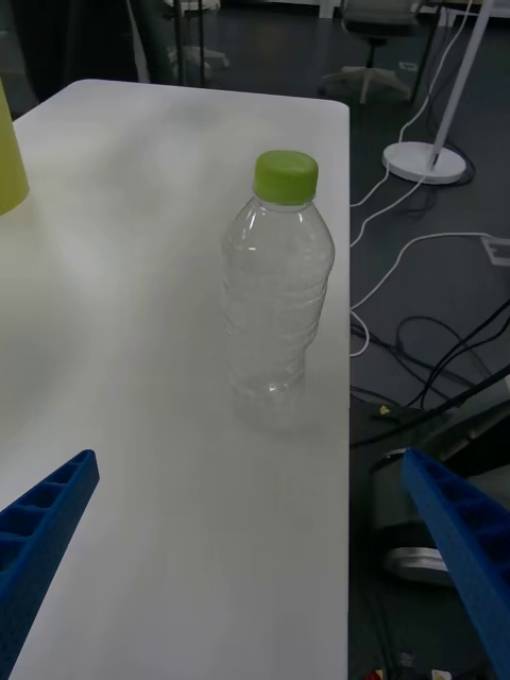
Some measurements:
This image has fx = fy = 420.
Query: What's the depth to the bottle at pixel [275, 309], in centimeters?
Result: Depth: 23.3 cm.
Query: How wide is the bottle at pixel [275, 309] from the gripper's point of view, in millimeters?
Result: About 61 mm.
